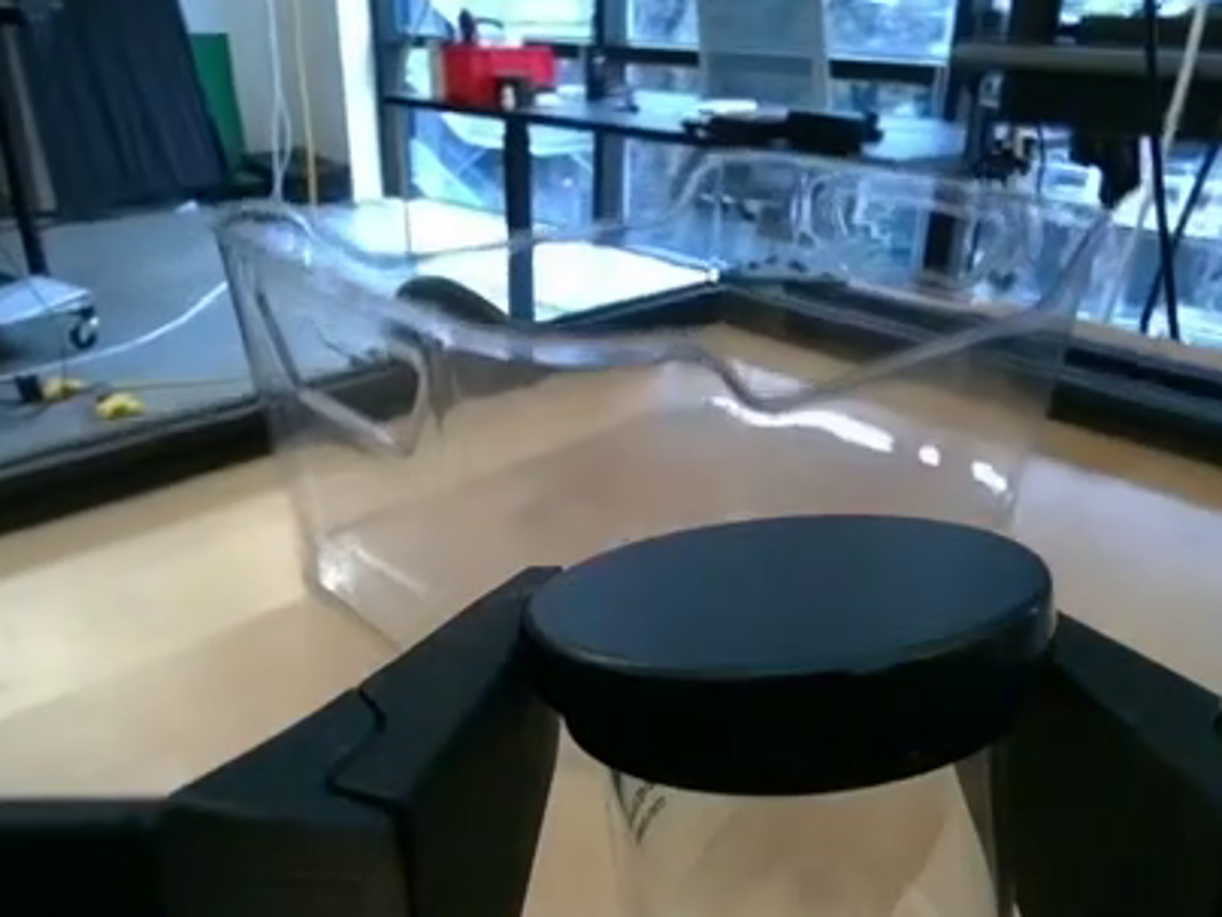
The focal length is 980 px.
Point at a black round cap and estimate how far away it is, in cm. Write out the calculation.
Position in the image: (797, 655)
Edges: (532, 669), (1049, 643)
Size in pixels = √((1049 - 532)² + (669 - 643)²) = 518 px
True size ≈ 4.3 cm
Distance from the camera = focal length · true size / size in pixels = 980 · 4.3 / 518 = 8.1 cm
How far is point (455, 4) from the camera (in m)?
4.469
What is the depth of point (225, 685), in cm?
25.2
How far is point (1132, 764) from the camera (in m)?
0.068
